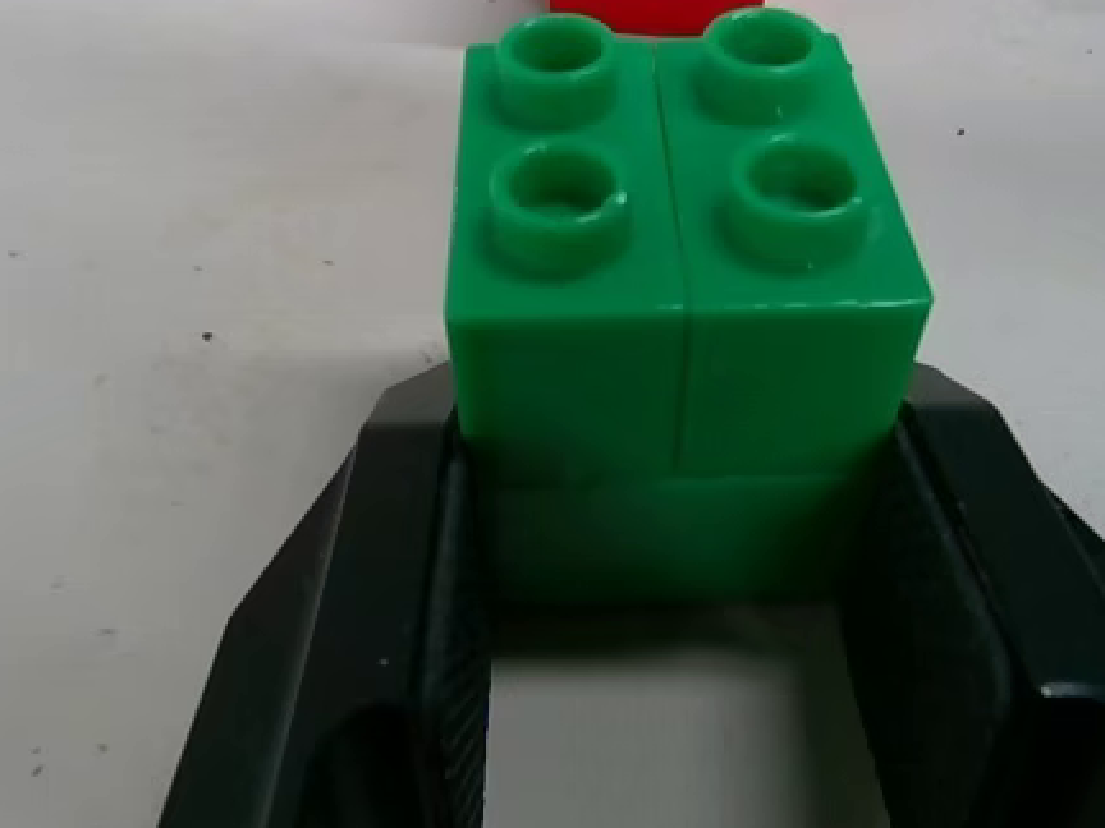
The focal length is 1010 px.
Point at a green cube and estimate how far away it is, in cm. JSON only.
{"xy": [564, 272], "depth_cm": 7.1}
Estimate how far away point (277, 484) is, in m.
0.099
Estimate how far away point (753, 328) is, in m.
0.069
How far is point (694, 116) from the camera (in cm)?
8.4
